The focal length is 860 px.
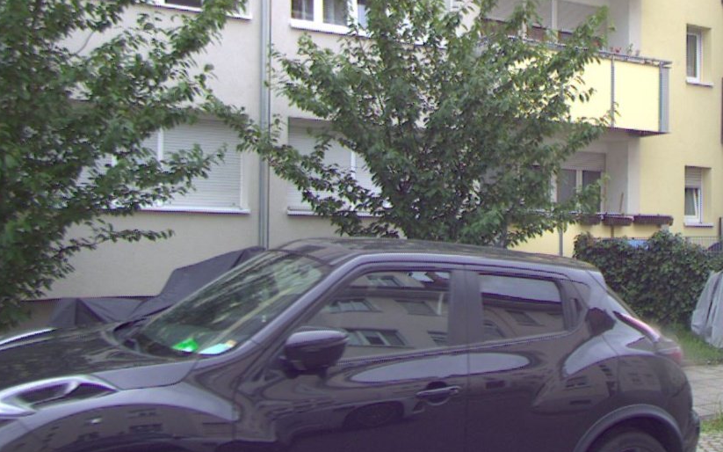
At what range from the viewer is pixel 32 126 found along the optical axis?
10.3 meters

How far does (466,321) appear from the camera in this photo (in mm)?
4102

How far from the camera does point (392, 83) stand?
969 centimetres

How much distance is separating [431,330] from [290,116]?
32.7 feet

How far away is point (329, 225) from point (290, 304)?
32.3 ft

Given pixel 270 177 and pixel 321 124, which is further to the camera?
pixel 270 177

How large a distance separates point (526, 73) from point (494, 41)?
1.75 metres

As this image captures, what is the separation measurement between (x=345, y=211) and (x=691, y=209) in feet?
30.8

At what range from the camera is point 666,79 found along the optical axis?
16.8 m

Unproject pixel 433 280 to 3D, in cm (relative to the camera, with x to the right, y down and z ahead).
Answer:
(35, 25, 419)

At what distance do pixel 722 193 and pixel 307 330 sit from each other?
1589 cm

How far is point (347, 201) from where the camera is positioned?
13.8 m

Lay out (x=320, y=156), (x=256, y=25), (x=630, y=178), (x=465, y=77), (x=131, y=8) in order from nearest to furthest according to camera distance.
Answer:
1. (x=465, y=77)
2. (x=131, y=8)
3. (x=320, y=156)
4. (x=256, y=25)
5. (x=630, y=178)

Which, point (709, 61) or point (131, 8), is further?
point (709, 61)

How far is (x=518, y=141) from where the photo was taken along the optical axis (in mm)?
10540

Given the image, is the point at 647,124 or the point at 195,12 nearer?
the point at 195,12

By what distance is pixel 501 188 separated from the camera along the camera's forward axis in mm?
10434

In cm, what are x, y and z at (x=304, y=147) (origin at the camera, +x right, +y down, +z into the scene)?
(-71, -96, 1113)

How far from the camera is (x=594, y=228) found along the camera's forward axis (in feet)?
44.6

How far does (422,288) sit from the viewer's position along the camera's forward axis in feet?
13.8

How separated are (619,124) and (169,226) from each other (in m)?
8.70

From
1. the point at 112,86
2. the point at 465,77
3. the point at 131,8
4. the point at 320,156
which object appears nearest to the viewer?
the point at 112,86

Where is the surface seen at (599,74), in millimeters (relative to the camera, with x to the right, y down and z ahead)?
(4216, -2569, 14982)
